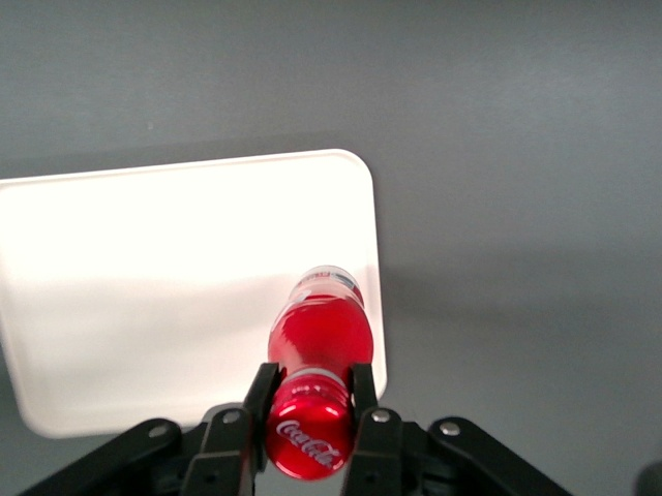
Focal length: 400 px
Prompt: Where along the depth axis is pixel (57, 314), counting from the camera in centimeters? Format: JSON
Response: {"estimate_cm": 40.9}

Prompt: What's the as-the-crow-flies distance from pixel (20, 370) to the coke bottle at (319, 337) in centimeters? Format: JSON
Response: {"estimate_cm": 42.9}

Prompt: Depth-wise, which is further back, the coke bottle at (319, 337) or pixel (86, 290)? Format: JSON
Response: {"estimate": "pixel (86, 290)"}

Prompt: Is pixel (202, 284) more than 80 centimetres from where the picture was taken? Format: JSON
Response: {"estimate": false}

